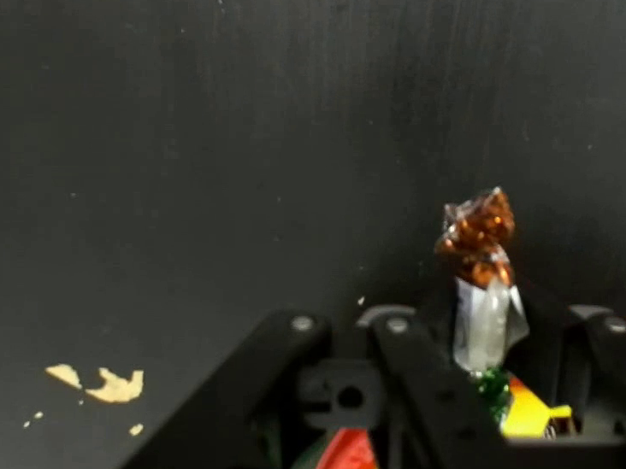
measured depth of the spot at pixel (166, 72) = 21 centimetres
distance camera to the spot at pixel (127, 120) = 22 centimetres
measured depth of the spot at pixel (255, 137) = 22 centimetres
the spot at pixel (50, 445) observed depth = 29 centimetres
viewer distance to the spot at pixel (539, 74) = 20 centimetres
